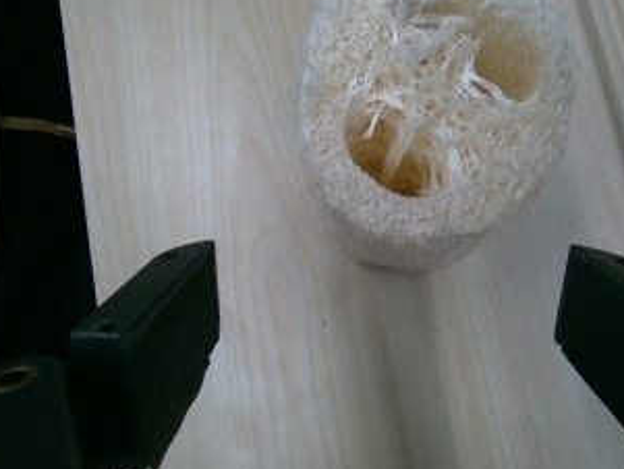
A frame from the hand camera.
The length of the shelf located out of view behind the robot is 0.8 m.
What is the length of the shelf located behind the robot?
The shelf located behind the robot is 0.8 m long.
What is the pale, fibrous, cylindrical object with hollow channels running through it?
It is a piece of natural loofah sponge.
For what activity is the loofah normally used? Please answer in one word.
Scrubbing
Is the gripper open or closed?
The gripper is open.
Which is closer to the camera if you compare the sponge located at column 438, row 129 and point column 504, row 366?
the sponge located at column 438, row 129
